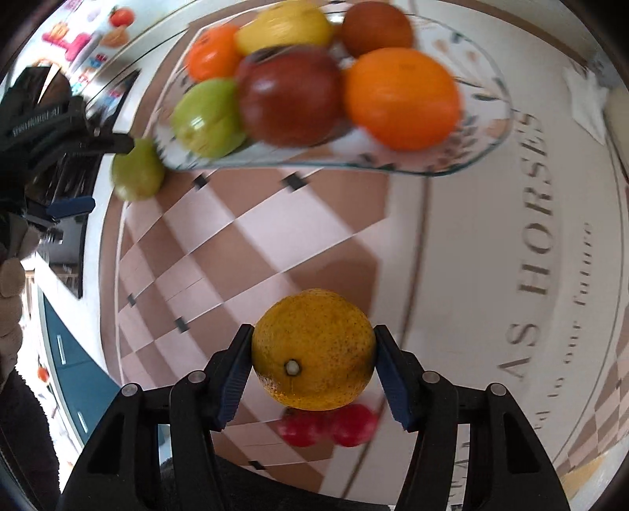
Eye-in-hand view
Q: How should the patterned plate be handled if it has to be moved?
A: Keep it level and move it slowly so the fruit doesn't roll off and the plate doesn't get chipped.
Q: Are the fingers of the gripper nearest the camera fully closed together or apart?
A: Apart, partly open
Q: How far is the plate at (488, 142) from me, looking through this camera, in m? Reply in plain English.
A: The depth of the plate at (488, 142) is 0.096 m.
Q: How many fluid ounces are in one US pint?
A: There are 16 US fluid ounces in one US pint.
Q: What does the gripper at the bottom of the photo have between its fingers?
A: It has a round yellow fruit with a small stem spot between its fingers.
